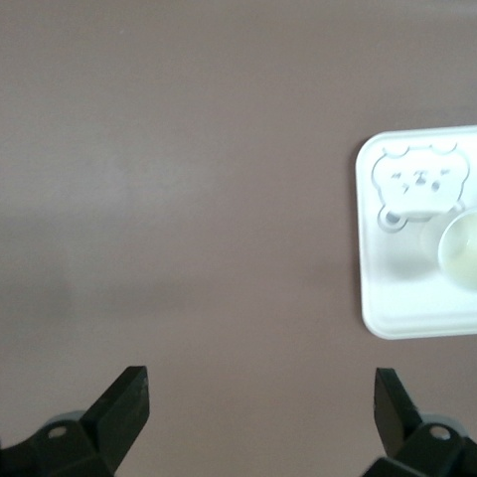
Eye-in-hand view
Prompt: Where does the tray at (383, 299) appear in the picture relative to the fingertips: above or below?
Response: Above.

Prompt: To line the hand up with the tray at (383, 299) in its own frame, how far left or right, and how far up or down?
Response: 4.7 in to the right, 0.9 in down.

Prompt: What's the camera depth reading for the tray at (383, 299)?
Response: 16.8 in.

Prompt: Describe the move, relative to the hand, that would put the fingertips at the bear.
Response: 6.1 in to the right, 4.0 in up, 10.0 in forward.

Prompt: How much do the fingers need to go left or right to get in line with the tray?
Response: 4.7 in to the right.

